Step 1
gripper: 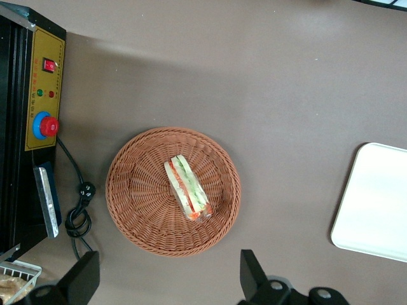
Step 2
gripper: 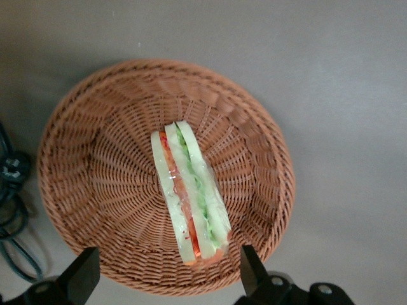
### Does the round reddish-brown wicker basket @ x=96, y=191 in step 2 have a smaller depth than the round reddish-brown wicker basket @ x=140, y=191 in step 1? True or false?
true

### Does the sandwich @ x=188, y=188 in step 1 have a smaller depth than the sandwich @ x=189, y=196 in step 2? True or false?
false

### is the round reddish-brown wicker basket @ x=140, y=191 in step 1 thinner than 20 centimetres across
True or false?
false

